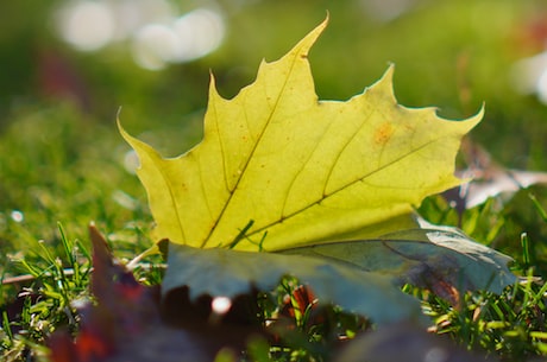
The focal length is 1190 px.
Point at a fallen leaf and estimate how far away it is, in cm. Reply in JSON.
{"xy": [299, 164], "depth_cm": 37.6}
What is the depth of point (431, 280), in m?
0.350
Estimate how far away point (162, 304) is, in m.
0.332
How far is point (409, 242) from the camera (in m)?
0.365
